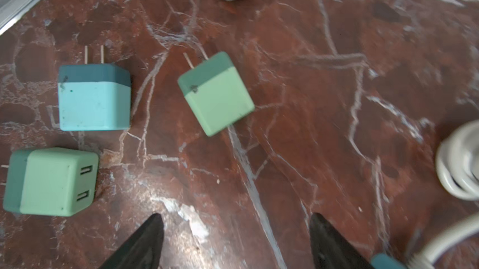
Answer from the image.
- TCP to the blue socket block at [94, 86], side/vertical/depth components? Answer in cm.
= left 9.9, up 4.6 and forward 6.9
